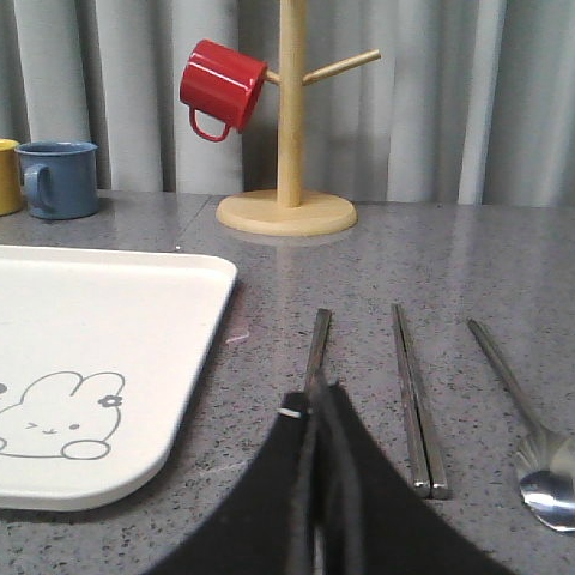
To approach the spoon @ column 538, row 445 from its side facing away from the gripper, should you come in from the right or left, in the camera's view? right
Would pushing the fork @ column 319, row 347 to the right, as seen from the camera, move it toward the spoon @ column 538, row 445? yes
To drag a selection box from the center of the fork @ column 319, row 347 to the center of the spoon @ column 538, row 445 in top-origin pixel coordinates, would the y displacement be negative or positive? positive
